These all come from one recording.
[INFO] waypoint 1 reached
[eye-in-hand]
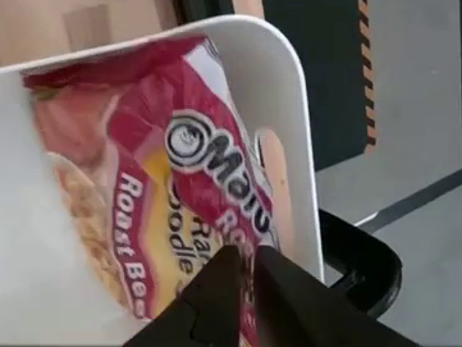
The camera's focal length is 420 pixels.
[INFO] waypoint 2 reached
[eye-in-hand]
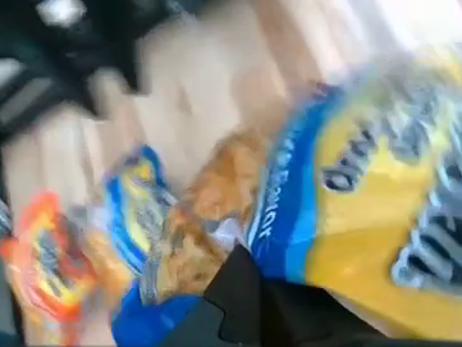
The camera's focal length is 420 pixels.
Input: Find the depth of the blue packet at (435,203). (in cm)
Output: 9.2
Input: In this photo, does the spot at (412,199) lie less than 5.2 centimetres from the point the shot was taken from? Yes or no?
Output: No.
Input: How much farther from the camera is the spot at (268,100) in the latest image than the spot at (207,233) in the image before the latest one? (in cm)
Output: 23.7
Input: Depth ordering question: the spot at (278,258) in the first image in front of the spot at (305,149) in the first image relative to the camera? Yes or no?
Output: Yes.
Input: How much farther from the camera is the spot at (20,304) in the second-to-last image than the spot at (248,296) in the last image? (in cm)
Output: 10.5
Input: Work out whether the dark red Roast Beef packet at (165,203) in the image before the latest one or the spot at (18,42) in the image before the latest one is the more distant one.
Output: spot at (18,42) in the image before the latest one
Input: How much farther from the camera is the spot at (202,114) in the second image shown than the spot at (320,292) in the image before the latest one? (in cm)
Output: 30.7
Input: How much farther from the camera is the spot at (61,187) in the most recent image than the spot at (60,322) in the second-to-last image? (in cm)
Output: 26.7
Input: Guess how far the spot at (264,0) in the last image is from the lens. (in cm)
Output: 37.3
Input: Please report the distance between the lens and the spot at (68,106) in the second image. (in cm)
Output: 47.7
